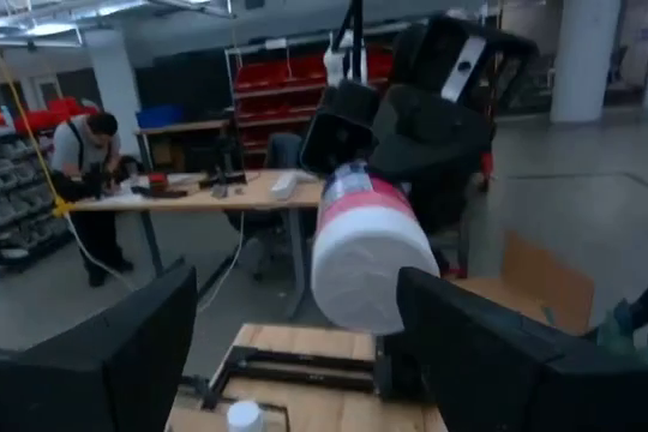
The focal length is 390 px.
[INFO] Up/down (gripper camera) from the gripper's centerline to the white cap located at (245,414): down
[INFO] the white cap located at (245,414) horizontal offset from tool tip: left: 4.0 cm
